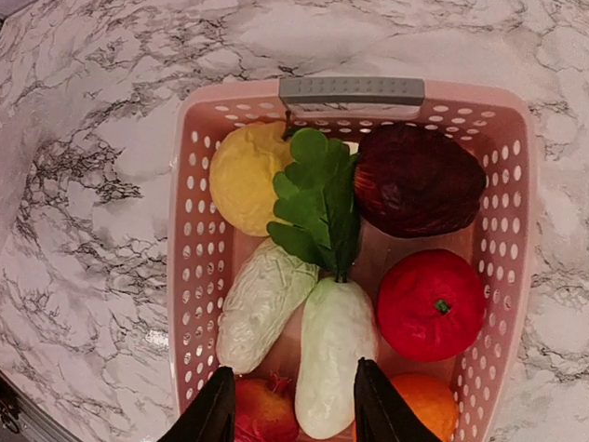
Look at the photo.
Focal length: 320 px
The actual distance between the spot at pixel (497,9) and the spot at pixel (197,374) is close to 39.9 cm.
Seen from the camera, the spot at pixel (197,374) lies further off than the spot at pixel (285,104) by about 3.0 cm.
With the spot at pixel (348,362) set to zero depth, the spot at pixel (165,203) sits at 9.0 cm.
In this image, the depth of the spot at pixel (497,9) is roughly 20.9 cm.
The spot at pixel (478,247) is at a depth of 20.8 cm.
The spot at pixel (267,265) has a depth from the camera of 20.5 cm.
